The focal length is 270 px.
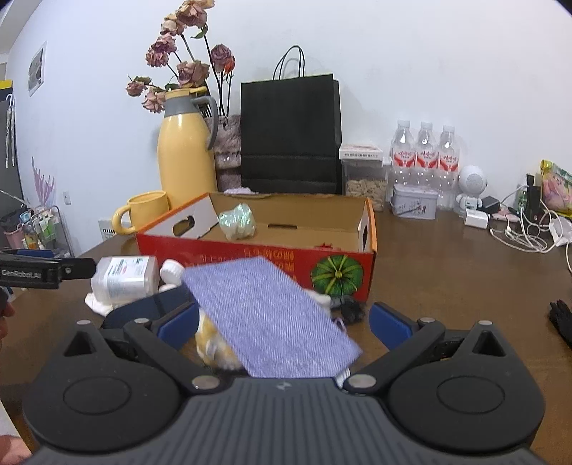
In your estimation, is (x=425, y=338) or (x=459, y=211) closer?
(x=425, y=338)

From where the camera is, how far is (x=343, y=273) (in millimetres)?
285

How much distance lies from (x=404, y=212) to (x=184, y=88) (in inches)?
22.98

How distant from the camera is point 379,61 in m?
0.556

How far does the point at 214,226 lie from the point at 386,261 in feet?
1.142

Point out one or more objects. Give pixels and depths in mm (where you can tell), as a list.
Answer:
- iridescent crumpled wrapper [238, 222]: 453 mm
- purple woven pouch [272, 318]: 202 mm
- red rose [324, 246]
- red cardboard box [257, 252]

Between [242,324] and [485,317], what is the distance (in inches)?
11.23

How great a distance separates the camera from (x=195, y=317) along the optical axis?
121 millimetres

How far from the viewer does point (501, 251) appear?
39.0 cm

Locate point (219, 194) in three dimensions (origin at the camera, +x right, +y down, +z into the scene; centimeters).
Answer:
(-13.6, -9.2, 53.8)

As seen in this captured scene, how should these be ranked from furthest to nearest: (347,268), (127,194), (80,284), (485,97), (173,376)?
(127,194), (485,97), (80,284), (347,268), (173,376)

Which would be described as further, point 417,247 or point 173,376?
point 417,247

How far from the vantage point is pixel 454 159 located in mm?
550

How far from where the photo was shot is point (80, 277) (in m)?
0.190

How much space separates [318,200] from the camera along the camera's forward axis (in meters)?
0.489

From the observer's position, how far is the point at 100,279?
26.7 centimetres

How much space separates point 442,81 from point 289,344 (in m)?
0.720

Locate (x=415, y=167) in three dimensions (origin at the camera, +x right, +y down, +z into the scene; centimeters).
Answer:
(32.7, -18.0, 59.5)
